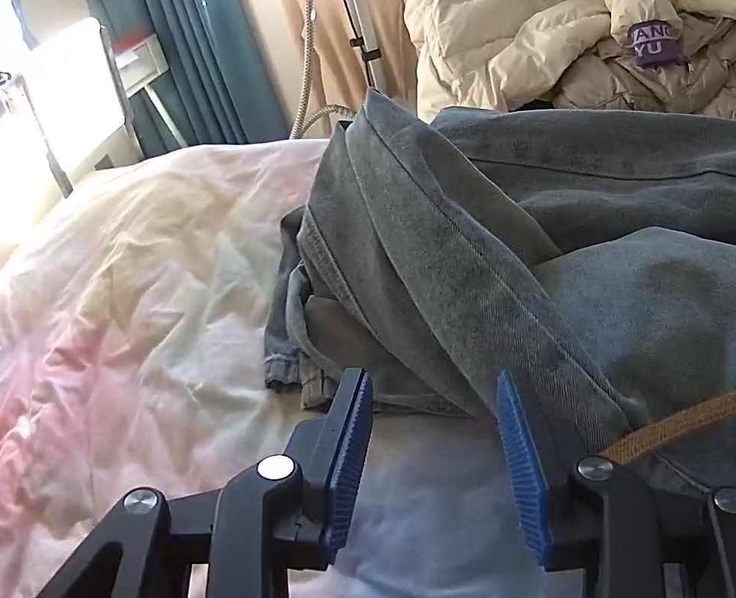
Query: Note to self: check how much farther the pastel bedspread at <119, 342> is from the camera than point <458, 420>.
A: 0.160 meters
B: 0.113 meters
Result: B: 0.113 meters
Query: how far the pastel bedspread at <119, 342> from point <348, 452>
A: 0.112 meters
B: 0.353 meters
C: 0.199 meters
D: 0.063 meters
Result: B: 0.353 meters
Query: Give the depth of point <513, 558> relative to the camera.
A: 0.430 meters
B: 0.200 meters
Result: B: 0.200 meters
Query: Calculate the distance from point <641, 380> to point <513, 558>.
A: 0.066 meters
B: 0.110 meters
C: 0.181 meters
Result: B: 0.110 meters
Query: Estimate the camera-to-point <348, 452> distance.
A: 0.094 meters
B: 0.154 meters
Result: A: 0.094 meters
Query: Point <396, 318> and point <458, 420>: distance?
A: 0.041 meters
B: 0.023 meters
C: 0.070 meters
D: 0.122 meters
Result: C: 0.070 meters
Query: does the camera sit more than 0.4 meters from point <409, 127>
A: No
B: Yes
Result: A: No
